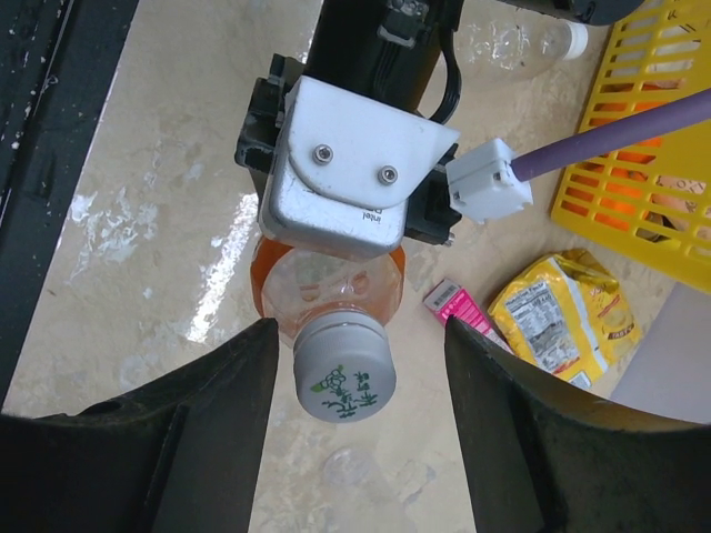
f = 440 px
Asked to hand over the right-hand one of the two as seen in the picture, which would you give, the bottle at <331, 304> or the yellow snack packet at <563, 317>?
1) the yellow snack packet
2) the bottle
1) the yellow snack packet
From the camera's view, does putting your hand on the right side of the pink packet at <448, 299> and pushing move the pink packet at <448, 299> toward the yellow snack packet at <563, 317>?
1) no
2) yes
1) no
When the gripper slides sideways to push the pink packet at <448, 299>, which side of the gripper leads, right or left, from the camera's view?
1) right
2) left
1) right
